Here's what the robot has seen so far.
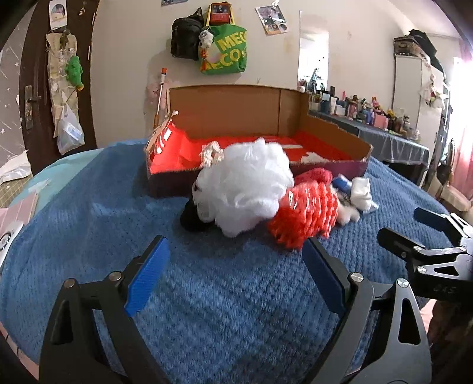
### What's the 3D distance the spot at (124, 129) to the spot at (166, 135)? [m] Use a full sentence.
The distance separating the spot at (124, 129) and the spot at (166, 135) is roughly 1.277 m.

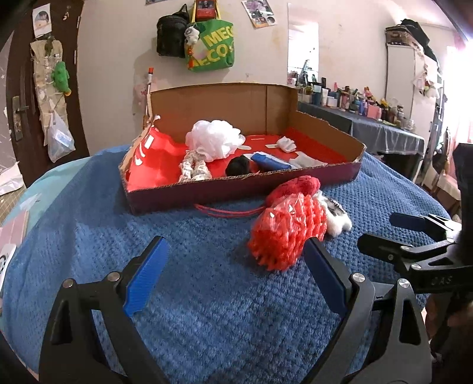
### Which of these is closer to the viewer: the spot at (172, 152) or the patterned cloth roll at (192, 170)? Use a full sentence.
Comparing how far the spot at (172, 152) and the patterned cloth roll at (192, 170) are from the camera, the nearer is the patterned cloth roll at (192, 170).

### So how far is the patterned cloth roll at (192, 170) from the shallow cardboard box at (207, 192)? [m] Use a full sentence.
Measured point to point, the patterned cloth roll at (192, 170) and the shallow cardboard box at (207, 192) are 0.065 m apart.

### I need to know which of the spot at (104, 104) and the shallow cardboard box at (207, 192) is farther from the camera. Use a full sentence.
For the spot at (104, 104) versus the shallow cardboard box at (207, 192), the deeper object is the spot at (104, 104).

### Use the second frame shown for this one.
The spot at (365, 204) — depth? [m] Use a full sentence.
The estimated depth of the spot at (365, 204) from the camera is 0.224 m.

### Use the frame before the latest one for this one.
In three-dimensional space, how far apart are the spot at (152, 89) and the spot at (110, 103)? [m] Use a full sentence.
A straight line from the spot at (152, 89) to the spot at (110, 103) would be 0.415 m long.

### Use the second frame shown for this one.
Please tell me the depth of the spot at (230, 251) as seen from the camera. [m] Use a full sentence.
The estimated depth of the spot at (230, 251) from the camera is 0.167 m.

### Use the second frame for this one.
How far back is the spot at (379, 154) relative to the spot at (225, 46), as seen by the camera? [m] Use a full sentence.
Subtracting the depth of the spot at (225, 46) from that of the spot at (379, 154) gives 0.174 m.

